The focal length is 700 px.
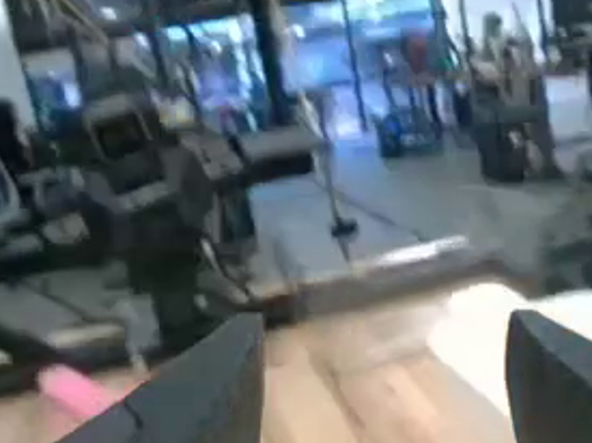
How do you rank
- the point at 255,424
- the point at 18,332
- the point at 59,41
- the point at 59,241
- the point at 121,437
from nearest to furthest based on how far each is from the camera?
the point at 121,437, the point at 255,424, the point at 59,241, the point at 18,332, the point at 59,41

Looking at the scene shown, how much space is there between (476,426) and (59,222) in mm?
368

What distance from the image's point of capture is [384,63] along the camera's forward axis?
484.3 cm

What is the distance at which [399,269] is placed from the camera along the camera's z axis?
818 millimetres

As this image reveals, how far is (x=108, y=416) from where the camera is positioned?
0.07m

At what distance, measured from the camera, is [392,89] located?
4.89m

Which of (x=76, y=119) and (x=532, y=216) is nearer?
(x=76, y=119)

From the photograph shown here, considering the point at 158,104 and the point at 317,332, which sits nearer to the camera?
the point at 158,104

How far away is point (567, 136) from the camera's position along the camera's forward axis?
175.42 inches

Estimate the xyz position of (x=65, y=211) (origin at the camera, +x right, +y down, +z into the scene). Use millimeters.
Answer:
(-188, -8, 583)

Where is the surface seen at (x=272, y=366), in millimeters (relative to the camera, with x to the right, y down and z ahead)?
(-22, 141, 681)

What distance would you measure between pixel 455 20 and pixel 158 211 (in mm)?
4473

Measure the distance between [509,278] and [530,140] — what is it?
4.12m

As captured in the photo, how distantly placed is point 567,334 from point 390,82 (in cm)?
492.3

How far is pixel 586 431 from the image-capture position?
78 mm

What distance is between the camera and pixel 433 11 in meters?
4.70

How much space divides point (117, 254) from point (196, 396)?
519mm

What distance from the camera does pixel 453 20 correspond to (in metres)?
4.68

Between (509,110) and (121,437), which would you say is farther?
(509,110)

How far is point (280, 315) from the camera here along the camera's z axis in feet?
2.60

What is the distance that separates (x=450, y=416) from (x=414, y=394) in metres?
0.11

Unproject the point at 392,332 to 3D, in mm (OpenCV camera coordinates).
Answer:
(98, 111, 700)

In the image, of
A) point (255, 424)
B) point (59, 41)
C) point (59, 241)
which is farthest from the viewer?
point (59, 41)
